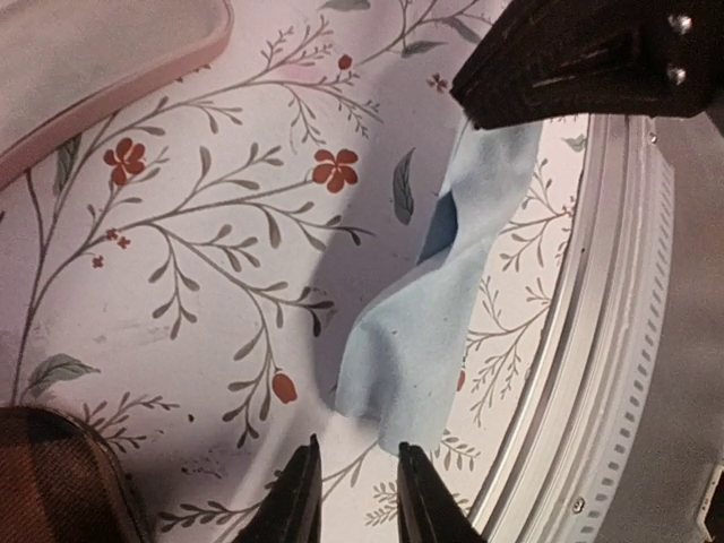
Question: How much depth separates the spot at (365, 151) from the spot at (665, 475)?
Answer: 80mm

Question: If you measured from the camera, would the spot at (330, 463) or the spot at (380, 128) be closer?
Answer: The spot at (330, 463)

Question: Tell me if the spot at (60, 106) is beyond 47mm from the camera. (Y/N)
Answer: Y

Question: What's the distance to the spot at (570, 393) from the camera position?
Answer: 173mm

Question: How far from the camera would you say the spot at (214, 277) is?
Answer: 115mm

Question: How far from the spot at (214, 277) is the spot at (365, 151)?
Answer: 72mm

